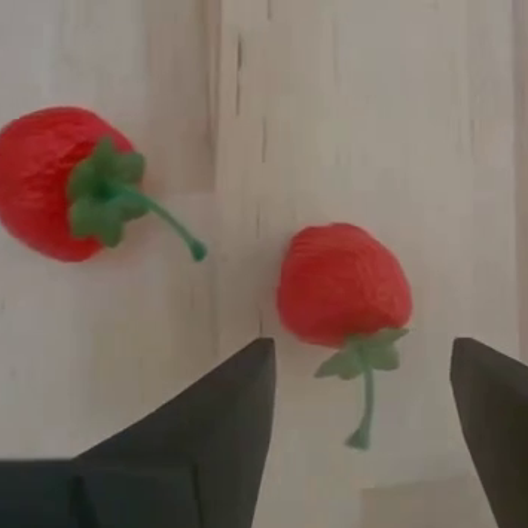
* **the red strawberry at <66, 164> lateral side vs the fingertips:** left
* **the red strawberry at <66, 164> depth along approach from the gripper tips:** 2 centimetres
